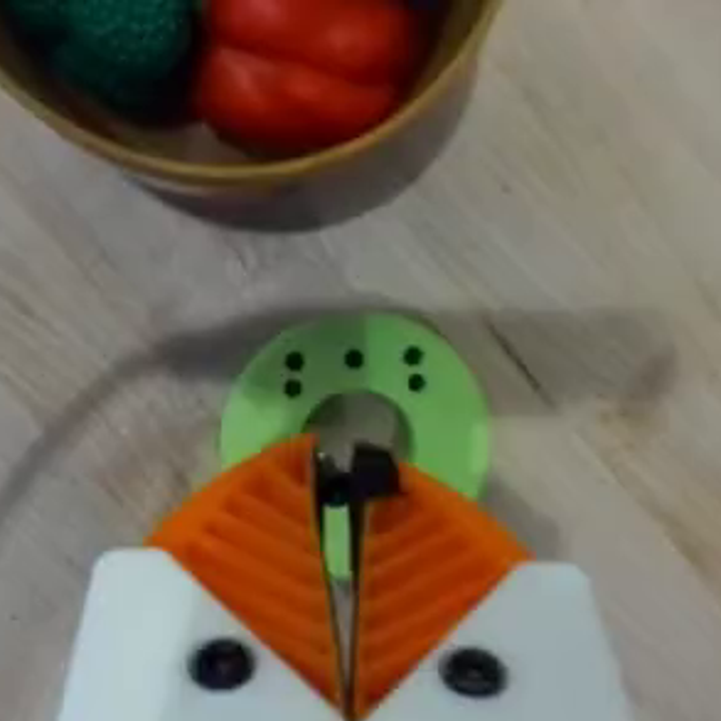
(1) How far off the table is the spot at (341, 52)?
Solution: 6.1 cm.
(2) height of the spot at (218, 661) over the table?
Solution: 19.7 cm.
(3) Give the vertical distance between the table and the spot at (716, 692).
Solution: 0.0 cm.
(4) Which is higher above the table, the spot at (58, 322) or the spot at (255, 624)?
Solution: The spot at (255, 624).
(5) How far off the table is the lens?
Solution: 30.6 cm.
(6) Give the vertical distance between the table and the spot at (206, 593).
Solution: 18.5 cm.
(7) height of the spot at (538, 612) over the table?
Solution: 18.8 cm.
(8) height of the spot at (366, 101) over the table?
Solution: 4.8 cm.
